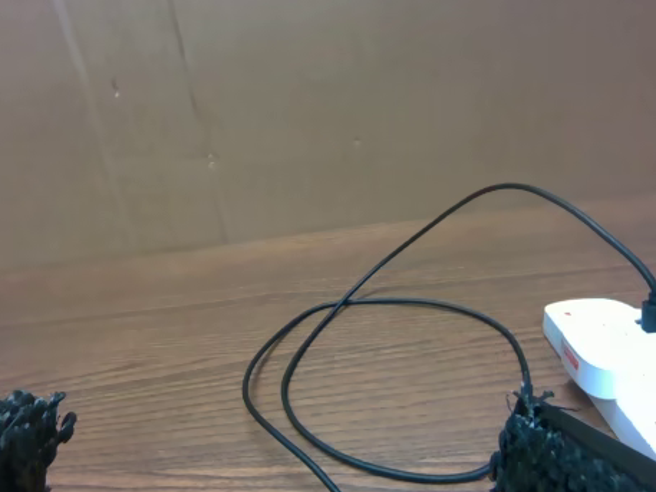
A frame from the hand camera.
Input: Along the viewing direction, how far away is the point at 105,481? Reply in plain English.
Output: Approximately 31.0 centimeters.
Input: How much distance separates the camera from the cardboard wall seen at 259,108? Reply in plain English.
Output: It's roughly 58.2 centimeters from the lens.
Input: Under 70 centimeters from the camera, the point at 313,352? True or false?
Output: true
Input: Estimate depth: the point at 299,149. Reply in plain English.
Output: 60.3 centimeters.
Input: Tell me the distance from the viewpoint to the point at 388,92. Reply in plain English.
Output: I'd estimate 57.3 centimeters.
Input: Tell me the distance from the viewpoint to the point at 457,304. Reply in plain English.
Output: 44.5 centimeters or so.
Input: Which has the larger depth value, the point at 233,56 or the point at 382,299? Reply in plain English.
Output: That would be the point at 233,56.
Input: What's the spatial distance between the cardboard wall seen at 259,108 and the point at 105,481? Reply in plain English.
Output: Roughly 43.9 centimeters.
